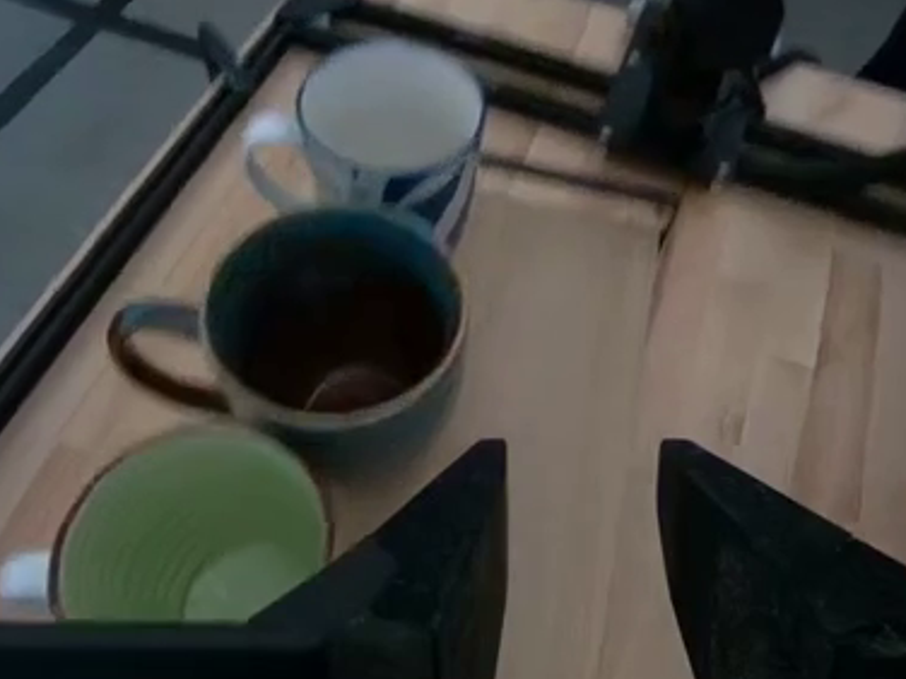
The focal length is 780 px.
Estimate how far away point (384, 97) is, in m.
0.362
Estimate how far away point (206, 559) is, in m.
0.292
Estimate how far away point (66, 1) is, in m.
1.899
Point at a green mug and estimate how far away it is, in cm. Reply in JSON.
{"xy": [193, 533], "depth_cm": 28.5}
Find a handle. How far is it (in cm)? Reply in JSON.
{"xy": [268, 131], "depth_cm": 35.6}
